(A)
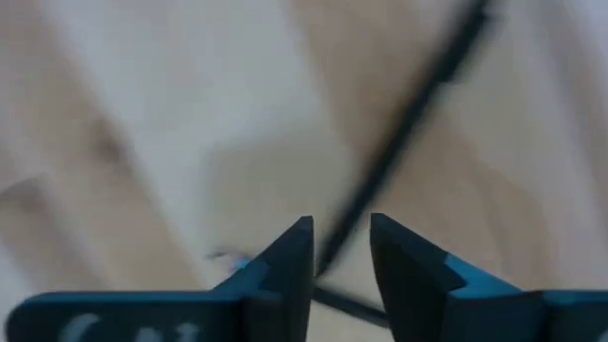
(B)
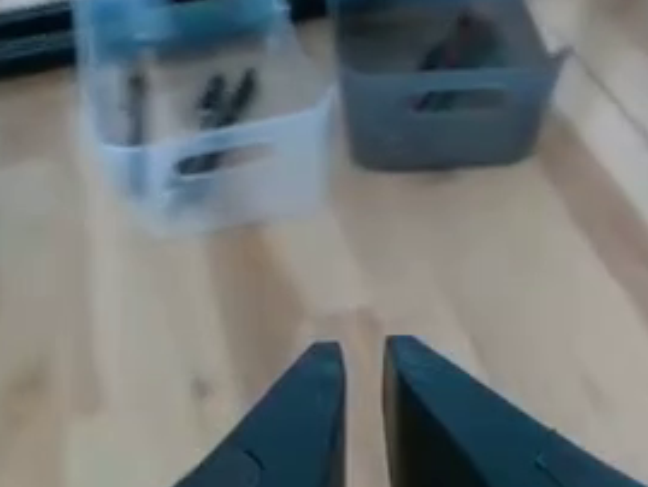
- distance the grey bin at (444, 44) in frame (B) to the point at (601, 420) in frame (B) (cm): 33
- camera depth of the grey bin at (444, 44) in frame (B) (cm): 61
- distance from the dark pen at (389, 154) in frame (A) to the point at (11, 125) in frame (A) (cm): 17
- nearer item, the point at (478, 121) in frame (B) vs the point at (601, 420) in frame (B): point at (601, 420) in frame (B)
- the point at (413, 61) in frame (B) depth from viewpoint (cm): 60
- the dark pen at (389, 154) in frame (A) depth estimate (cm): 14
